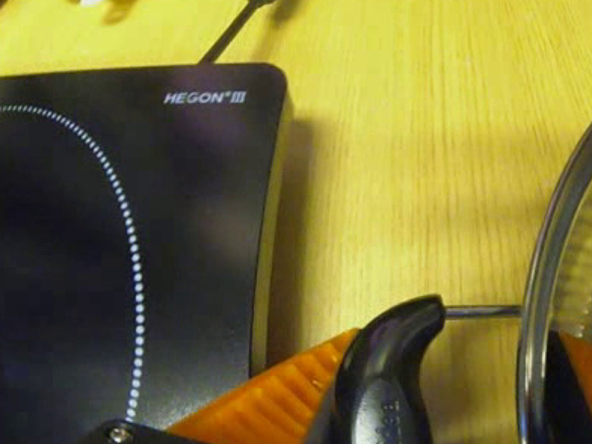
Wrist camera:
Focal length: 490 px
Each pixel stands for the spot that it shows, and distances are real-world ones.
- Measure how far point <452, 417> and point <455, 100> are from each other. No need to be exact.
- Approximately 0.16 m
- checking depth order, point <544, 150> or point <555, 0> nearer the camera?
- Point <544, 150>
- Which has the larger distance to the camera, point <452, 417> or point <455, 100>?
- Point <455, 100>
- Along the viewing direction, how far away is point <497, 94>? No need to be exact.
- Approximately 0.21 m
